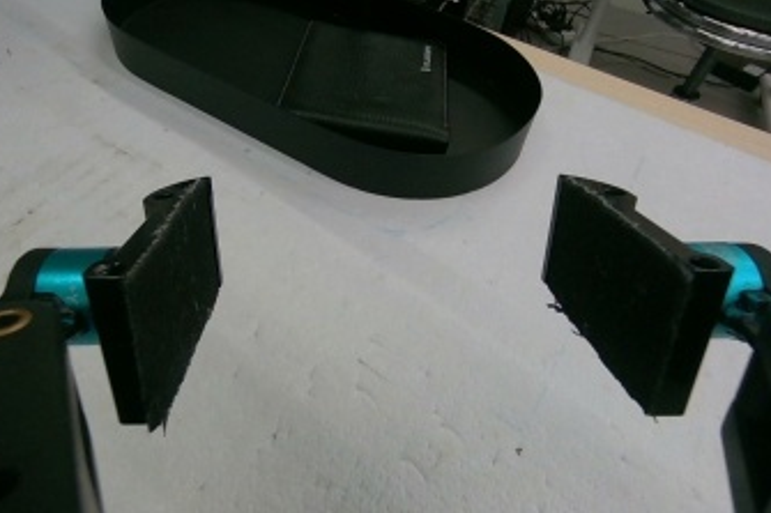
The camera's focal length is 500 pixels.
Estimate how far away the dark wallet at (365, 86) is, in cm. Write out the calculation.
True size ~ 9.3 cm
Edge pixels: (291, 73), (445, 101)
Size in the image = sqrt((445 - 291)**2 + (101 - 73)**2) = 157 px
Distance from the camera = focal length * true size / size in the image = 500 * 9.3 / 157 = 29.6 cm
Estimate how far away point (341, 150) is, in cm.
24.9
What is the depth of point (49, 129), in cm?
27.7
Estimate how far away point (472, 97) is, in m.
0.33
